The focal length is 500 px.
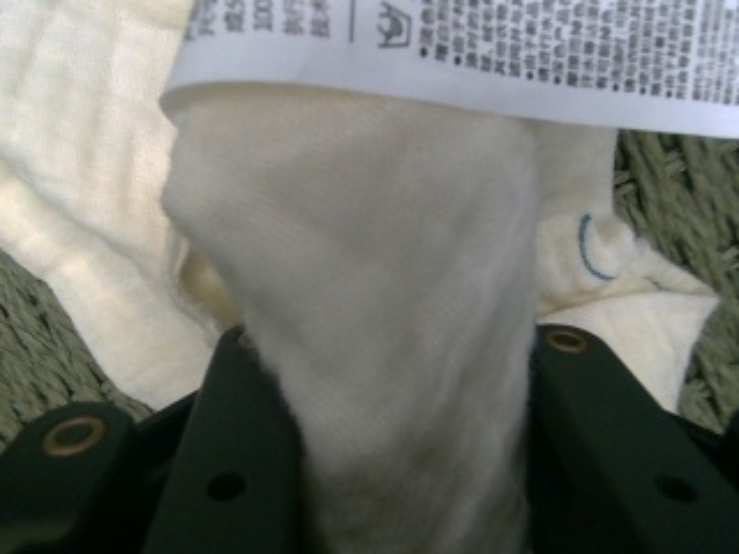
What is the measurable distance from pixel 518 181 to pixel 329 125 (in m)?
0.027

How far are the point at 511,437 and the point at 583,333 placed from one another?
0.025 m

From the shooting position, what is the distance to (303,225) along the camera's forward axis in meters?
0.061

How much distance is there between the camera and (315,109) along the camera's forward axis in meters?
0.060

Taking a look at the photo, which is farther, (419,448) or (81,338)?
(81,338)

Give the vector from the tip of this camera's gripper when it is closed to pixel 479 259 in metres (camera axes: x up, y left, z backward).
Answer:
(0.010, -0.009, 0.048)

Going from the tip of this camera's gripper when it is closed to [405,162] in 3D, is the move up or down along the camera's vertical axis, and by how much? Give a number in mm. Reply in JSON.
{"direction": "up", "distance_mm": 22}

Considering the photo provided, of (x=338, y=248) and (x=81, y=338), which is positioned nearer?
(x=338, y=248)

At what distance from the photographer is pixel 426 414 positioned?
0.064 meters

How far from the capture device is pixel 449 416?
0.214 ft

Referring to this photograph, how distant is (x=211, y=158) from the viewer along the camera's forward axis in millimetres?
60

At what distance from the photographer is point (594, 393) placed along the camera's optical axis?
0.229 feet

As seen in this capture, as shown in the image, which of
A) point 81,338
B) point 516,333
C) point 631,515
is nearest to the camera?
point 631,515

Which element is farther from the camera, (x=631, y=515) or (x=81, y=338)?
(x=81, y=338)

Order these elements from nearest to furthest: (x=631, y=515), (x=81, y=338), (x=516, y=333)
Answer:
(x=631, y=515)
(x=516, y=333)
(x=81, y=338)

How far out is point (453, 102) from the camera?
6.5 cm

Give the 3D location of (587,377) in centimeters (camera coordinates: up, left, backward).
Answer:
(-1.5, -3.2, -7.3)

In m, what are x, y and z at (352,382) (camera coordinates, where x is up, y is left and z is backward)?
(-0.013, 0.002, -0.063)

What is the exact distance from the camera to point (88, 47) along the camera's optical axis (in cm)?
8.9

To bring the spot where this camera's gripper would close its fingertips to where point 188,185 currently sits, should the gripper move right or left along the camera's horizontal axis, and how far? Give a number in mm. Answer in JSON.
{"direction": "left", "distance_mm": 27}

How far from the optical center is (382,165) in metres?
0.061

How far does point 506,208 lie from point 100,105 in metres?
0.075

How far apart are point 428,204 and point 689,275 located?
0.063m

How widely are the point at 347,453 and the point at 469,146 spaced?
0.042m

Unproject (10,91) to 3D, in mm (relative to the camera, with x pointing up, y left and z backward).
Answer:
(34, 66, -89)

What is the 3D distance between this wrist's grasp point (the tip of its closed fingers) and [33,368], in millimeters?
92
